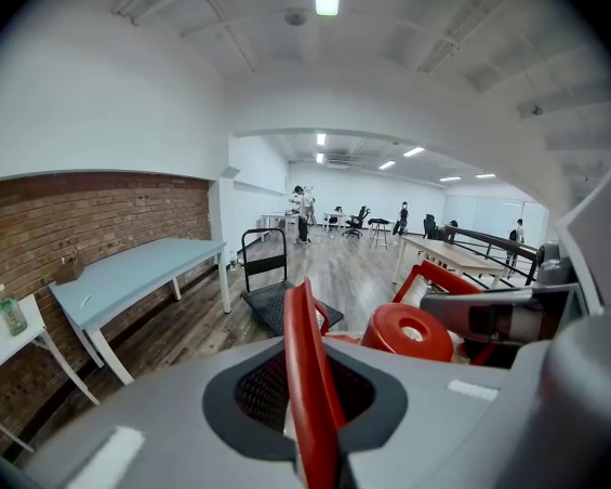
How far from the surface at (x=415, y=142) is the surface at (x=264, y=137) in metres? Just the number.
3.45
Is the surface at (x=160, y=343) or is the surface at (x=228, y=193) the farther one from the camera?
surface at (x=228, y=193)
Is the surface at (x=264, y=137) more in the foreground than the surface at (x=372, y=157)? True or false?
true
How far is the surface at (x=160, y=343) from the surface at (x=228, y=193) in metres? Just the number.
2.13
Along the camera's depth axis, how much farther is the surface at (x=275, y=198) than the surface at (x=276, y=311) in metres? Just the number.
4.36
What's the range from the camera to the surface at (x=415, y=142) in metres? Just the number.
1.84
Give me the direct distance from the surface at (x=275, y=198) to the surface at (x=276, y=311). I need it in metres. Just the number.
4.97
